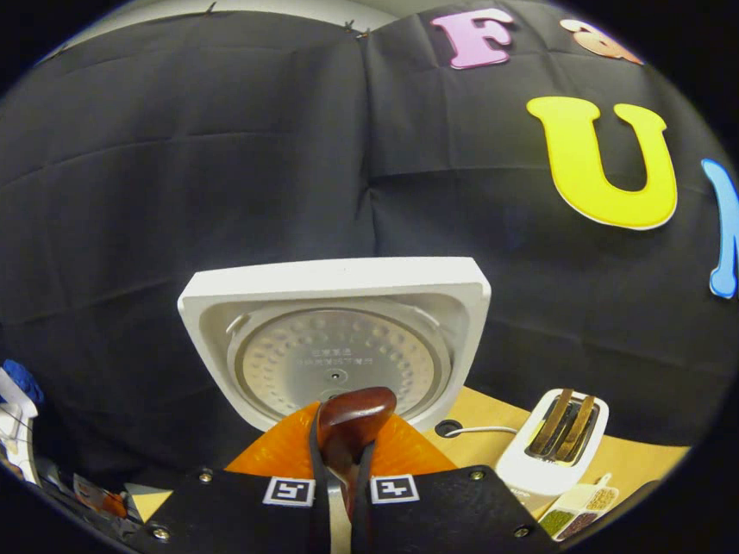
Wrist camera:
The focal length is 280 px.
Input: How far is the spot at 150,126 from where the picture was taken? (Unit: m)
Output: ~0.493 meters
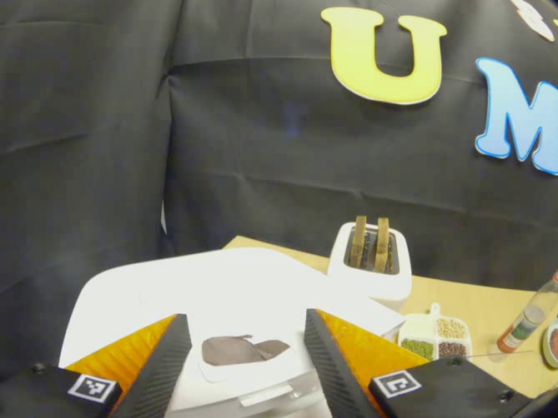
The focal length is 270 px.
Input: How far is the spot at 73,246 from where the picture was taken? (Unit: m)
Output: ~0.557 meters
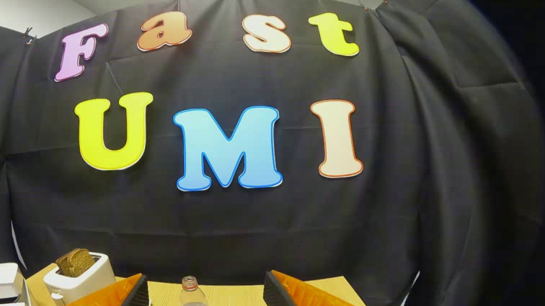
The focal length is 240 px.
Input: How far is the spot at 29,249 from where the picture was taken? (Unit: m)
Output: ~0.497 meters
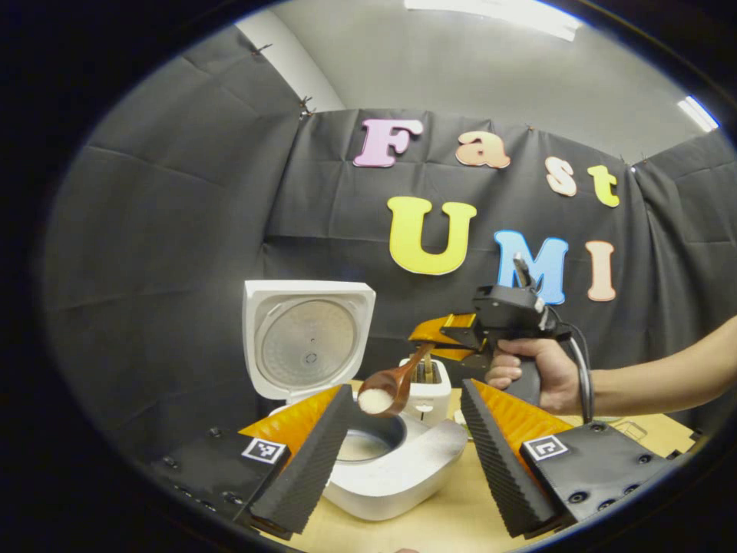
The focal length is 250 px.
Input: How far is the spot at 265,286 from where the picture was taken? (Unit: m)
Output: ~0.327 meters
